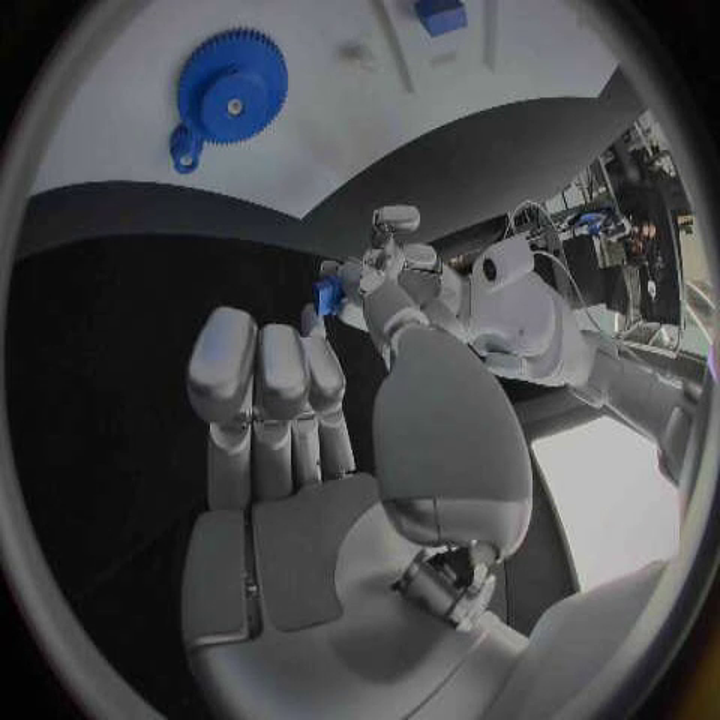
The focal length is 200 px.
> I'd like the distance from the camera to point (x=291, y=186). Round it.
18 centimetres
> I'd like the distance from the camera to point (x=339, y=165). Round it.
18 centimetres
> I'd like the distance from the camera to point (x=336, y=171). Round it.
18 centimetres
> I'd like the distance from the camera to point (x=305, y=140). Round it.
13 centimetres
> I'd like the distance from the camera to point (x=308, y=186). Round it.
19 centimetres
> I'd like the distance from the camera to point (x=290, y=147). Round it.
13 centimetres
